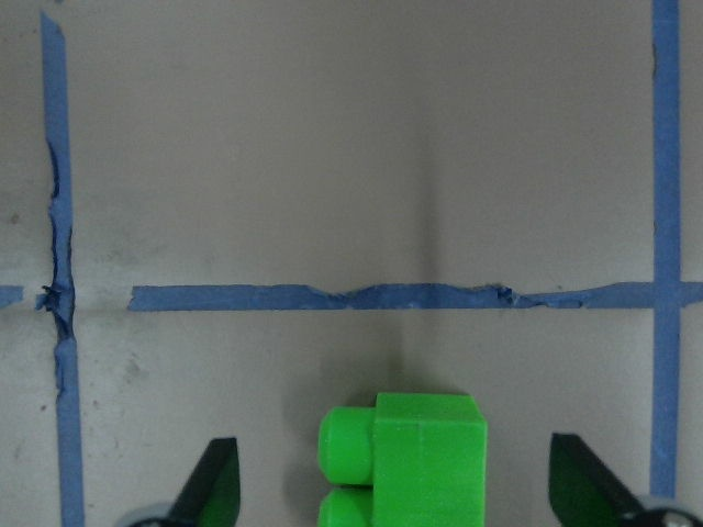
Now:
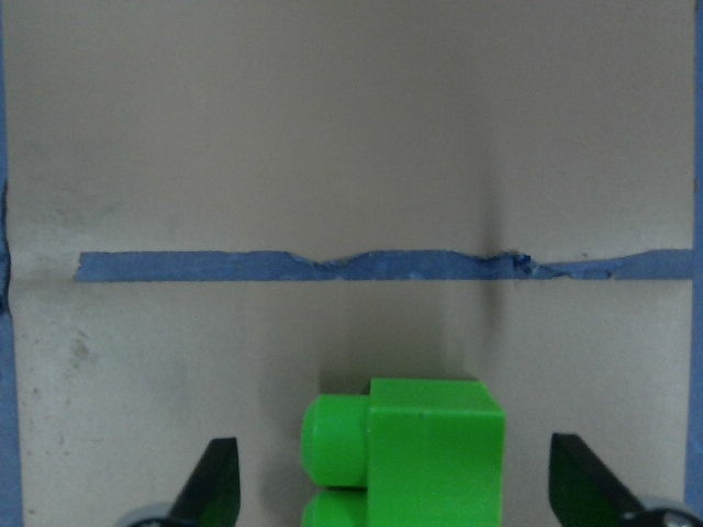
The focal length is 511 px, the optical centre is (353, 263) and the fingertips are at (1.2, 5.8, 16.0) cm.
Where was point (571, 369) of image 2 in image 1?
[549, 385]
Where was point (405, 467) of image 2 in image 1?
[404, 468]
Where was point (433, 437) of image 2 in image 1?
[428, 443]
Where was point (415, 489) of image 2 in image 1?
[412, 488]
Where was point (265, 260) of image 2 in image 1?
[287, 292]
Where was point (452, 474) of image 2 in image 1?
[444, 476]
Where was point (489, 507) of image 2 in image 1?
[475, 505]
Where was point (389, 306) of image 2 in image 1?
[392, 331]
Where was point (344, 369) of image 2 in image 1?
[354, 385]
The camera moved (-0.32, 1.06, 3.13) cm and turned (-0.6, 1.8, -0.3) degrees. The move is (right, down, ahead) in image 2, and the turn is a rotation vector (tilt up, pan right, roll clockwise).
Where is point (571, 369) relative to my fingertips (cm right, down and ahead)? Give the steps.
In image 1: (549, 385)
Lens distortion: small
With the camera's turn undone = (549, 385) rotated by (0.6, -1.8, 0.3) degrees = (530, 379)
Shift in x = 530 − 571 = -41 px
Pixels from centre = 530 − 353 = 177 px
Depth = (focal length × move right − pixels from centre × move ahead) / shift = (511 × (-0.32) − 177 × 3.13) / (-41) = (-163.52 − 554.01) / (-41) = -717.53 / (-41) = 17.5 cm
Right of the camera = (x − centre x) × depth / focal length = (571 − 353) × 17.5 / 511 = 7.5 cm
Down from the camera = (y − centre y) × depth / focal length = (369 − 263) × 17.5 / 511 = 3.6 cm
Offset = (right, down, depth) − fingertips = (7.5, 3.6, 17.5) − (1.2, 5.8, 16.0) = (6.3, -2.2, 1.5) cm
Between the fingers? no
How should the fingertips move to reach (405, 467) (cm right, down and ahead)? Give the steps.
In image 1: (404, 468)
Lens distortion: small
With the camera's turn undone = (404, 468) rotated by (0.6, -1.8, 0.3) degrees = (387, 462)
Shift in x = 387 − 405 = -18 px
Pixels from centre = 387 − 353 = 34 px
Depth = (focal length × move right − pixels from centre × move ahead) / shift = (511 × (-0.32) − 34 × 3.13) / (-18) = (-163.52 − 106.42) / (-18) = -269.94 / (-18) = 15.0 cm
Right of the camera = (x − centre x) × depth / focal length = (405 − 353) × 15.0 / 511 = 1.5 cm
Down from the camera = (y − centre y) × depth / focal length = (467 − 263) × 15.0 / 511 = 6.0 cm
Offset = (right, down, depth) − fingertips = (1.5, 6.0, 15.0) − (1.2, 5.8, 16.0) = (0.3, 0.2, -1.0) cm
Between the fingers? yes
